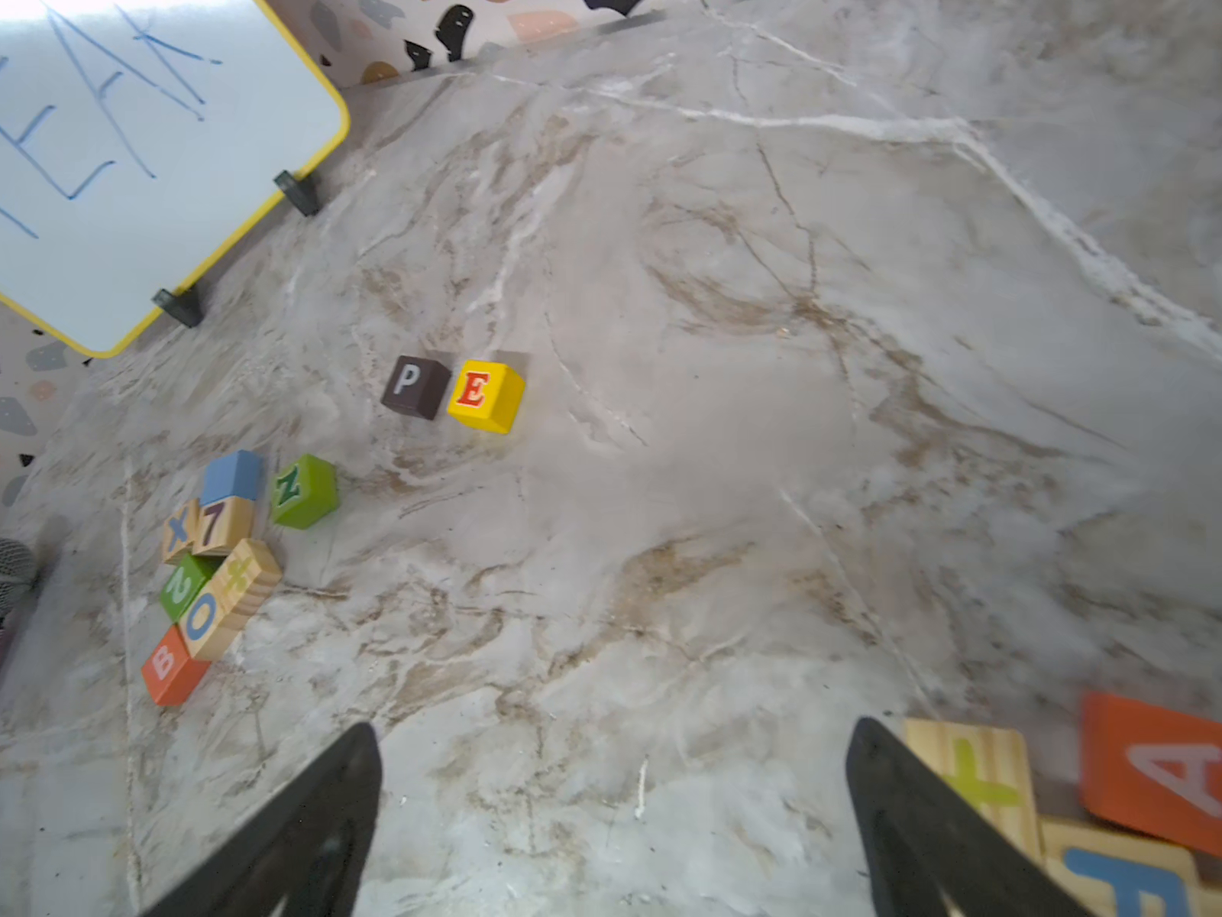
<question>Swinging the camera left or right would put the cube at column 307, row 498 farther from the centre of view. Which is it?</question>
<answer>right</answer>
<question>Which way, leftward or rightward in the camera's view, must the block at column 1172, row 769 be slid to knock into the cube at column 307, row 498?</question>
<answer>leftward</answer>
